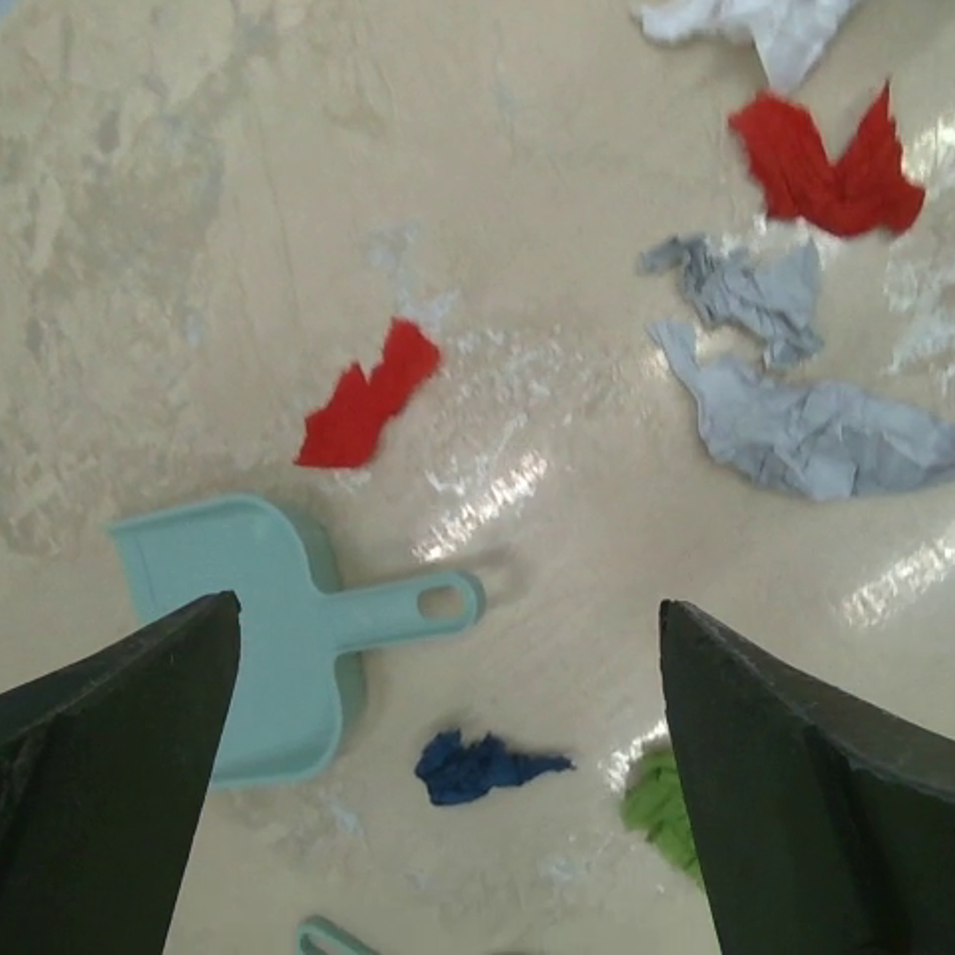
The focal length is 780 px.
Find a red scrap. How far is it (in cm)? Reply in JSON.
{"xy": [858, 193], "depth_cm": 30.7}
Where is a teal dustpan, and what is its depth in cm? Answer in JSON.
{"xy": [257, 548], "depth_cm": 38.6}
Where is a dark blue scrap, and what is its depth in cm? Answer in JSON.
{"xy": [460, 774], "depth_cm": 35.6}
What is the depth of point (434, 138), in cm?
35.6
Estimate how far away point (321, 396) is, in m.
0.38
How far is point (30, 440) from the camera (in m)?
0.42
